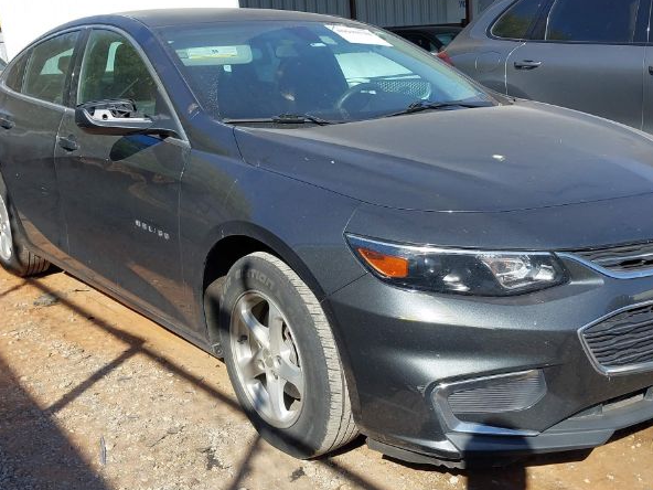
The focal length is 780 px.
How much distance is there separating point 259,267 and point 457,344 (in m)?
0.80

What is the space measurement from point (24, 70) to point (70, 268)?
1351 mm

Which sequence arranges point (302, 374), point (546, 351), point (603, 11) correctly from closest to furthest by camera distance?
point (546, 351) < point (302, 374) < point (603, 11)

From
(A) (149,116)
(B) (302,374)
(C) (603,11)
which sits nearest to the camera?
(B) (302,374)

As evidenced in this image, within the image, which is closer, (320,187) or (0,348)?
(320,187)

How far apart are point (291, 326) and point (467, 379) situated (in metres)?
0.64

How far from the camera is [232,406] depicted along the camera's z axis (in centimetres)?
335

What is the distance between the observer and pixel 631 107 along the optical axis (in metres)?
4.99

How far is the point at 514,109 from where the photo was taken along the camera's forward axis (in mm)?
3531

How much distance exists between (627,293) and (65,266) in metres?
3.09

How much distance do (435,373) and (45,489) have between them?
151cm

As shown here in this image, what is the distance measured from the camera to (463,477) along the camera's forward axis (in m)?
2.77

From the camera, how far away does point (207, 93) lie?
10.5 ft

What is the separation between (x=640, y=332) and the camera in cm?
234

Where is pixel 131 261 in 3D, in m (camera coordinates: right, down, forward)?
(-0.88, 0.07, 3.54)

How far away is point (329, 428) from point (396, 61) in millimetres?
2011

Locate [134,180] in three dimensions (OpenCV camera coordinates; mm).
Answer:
(-826, -277, 3377)

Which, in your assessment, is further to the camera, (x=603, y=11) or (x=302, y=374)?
(x=603, y=11)

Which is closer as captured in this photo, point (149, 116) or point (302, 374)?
point (302, 374)

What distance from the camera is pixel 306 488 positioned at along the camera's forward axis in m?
2.74

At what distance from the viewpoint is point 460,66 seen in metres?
5.98

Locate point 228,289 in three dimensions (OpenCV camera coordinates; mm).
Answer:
(-366, 168, 2946)

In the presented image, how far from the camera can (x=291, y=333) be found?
8.64 ft
